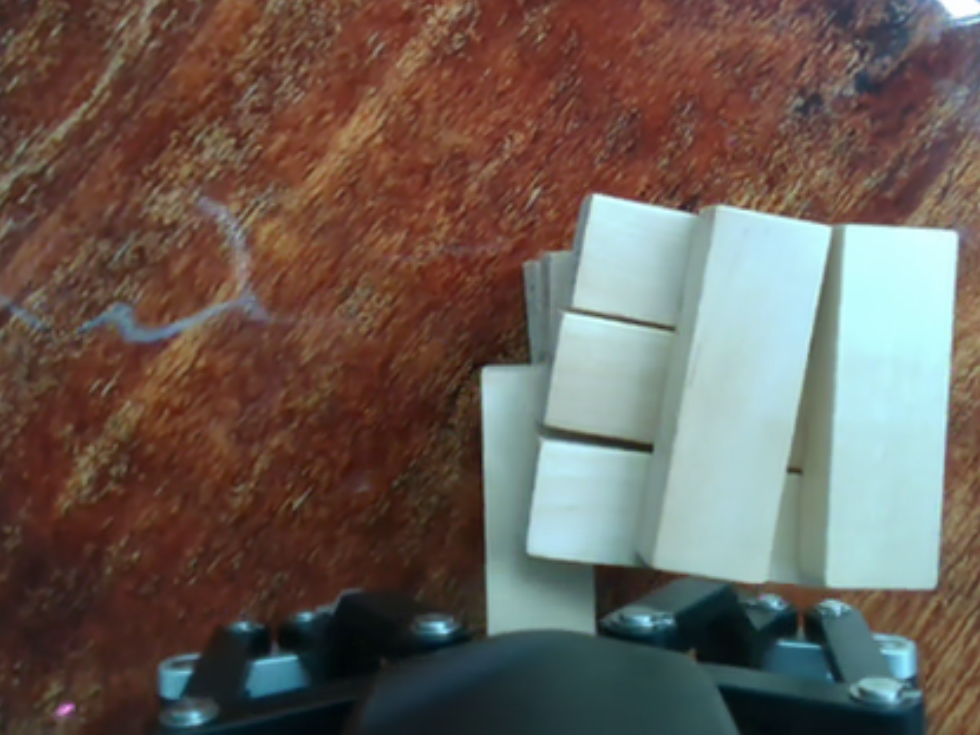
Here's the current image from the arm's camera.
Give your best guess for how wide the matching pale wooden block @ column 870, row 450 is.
~2.9 cm

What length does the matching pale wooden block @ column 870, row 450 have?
~7.4 cm

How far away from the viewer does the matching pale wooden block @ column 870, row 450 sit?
~22.2 cm

